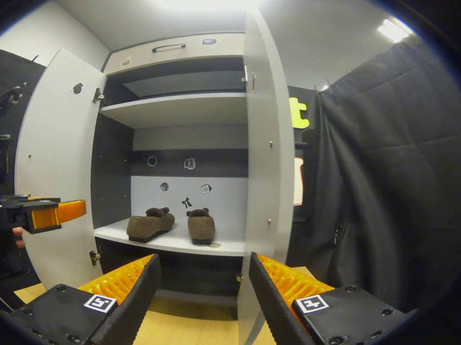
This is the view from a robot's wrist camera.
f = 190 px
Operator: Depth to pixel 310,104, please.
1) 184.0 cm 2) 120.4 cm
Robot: 2) 120.4 cm
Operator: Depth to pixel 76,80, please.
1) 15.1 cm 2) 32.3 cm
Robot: 2) 32.3 cm
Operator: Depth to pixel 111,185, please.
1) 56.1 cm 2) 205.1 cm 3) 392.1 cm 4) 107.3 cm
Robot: 1) 56.1 cm
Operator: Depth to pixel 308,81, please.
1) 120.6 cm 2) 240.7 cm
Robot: 1) 120.6 cm
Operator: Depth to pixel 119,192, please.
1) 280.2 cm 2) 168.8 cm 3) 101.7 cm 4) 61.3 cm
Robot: 4) 61.3 cm
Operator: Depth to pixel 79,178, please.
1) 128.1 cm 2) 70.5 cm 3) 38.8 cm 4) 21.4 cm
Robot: 3) 38.8 cm
